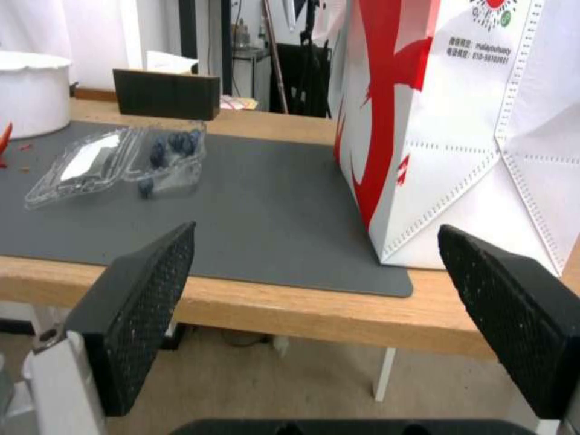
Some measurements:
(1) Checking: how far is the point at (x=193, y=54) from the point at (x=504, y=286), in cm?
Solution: Around 103.8 centimeters.
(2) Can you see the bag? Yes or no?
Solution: Yes.
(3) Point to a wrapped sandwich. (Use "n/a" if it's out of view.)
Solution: n/a
